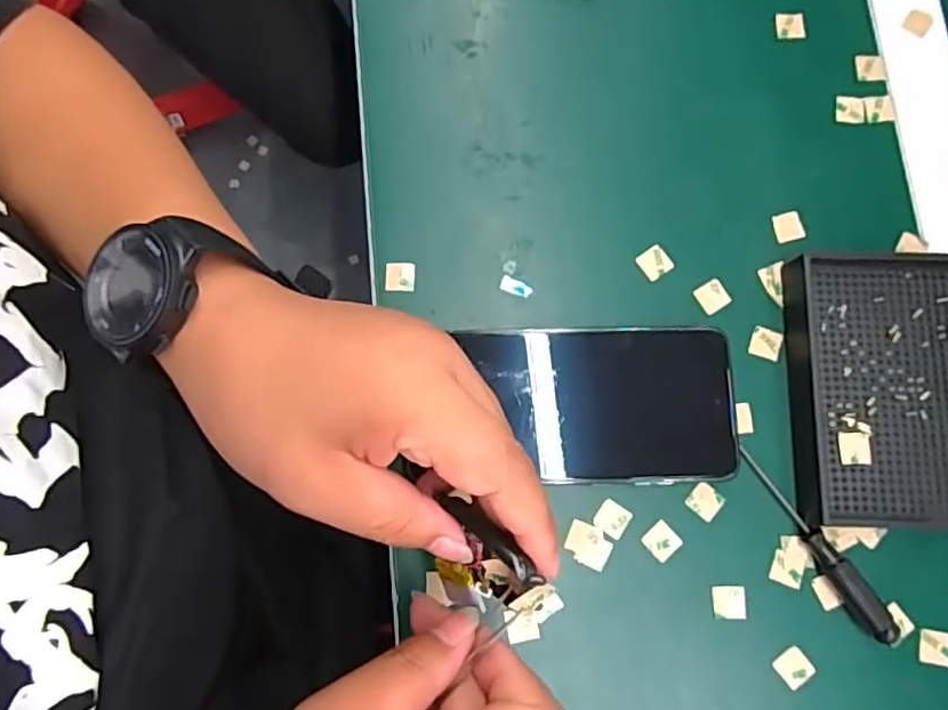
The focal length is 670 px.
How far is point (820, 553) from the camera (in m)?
0.32
